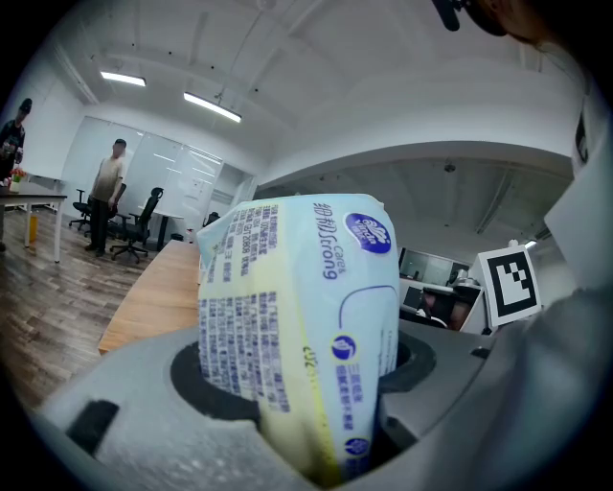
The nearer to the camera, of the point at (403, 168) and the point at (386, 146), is the point at (386, 146).
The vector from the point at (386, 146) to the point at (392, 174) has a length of 3.08m.
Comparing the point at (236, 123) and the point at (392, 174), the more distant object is the point at (392, 174).
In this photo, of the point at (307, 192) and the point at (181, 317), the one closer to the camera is the point at (181, 317).
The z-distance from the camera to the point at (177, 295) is 0.35m.
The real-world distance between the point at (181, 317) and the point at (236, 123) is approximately 4.55m.
